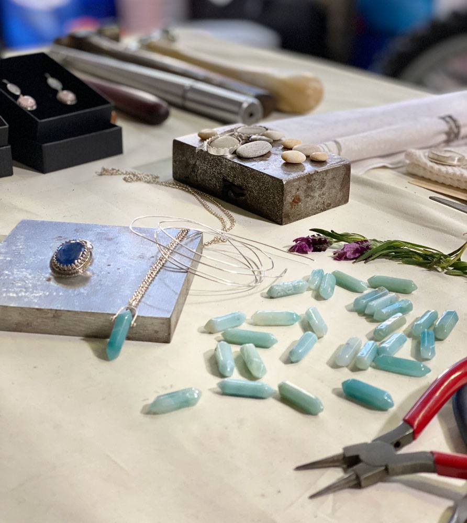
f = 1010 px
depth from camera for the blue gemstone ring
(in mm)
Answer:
Somewhere near 514 millimetres.
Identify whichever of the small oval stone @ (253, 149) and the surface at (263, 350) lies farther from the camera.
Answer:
The small oval stone @ (253, 149), it's more distant.
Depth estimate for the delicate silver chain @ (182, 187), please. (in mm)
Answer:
Looks like 668 millimetres.
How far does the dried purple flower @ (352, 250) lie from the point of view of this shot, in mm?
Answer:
575 millimetres or so.
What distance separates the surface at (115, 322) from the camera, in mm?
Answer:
Its depth is about 488 millimetres.
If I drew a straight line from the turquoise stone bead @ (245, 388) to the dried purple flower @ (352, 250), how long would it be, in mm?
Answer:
About 142 millimetres apart.
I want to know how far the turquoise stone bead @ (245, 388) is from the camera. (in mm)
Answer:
Roughly 465 millimetres.
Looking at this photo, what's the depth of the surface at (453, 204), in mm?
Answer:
The surface at (453, 204) sits about 640 millimetres away.
